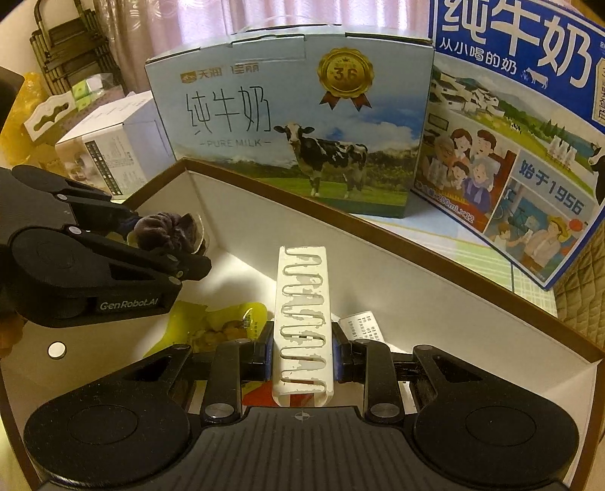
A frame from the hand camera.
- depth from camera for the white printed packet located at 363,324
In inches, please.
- I'd estimate 7.7 in.
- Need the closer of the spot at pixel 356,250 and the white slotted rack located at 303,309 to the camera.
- The white slotted rack located at 303,309.
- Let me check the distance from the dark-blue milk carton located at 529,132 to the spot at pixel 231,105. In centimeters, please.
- Approximately 28.1 cm.
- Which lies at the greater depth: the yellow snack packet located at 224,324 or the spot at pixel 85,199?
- The yellow snack packet located at 224,324 is the farther one.
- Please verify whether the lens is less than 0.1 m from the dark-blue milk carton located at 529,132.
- No.
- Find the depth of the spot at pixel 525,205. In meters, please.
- About 0.215 m.
